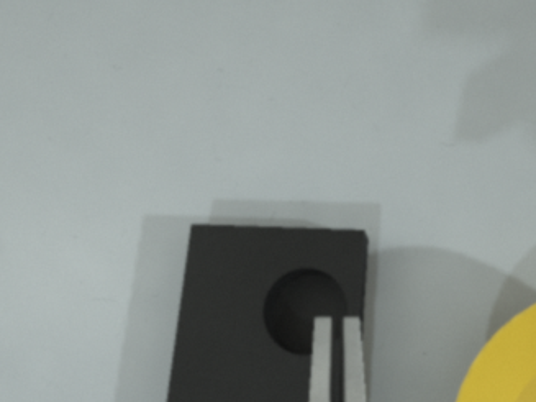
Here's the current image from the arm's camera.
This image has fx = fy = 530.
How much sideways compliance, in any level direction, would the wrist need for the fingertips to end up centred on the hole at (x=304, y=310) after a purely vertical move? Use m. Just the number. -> 0.04
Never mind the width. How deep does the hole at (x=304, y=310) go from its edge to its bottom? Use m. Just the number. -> 0.02
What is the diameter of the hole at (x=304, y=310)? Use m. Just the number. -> 0.04
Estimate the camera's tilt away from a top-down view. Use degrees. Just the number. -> 24
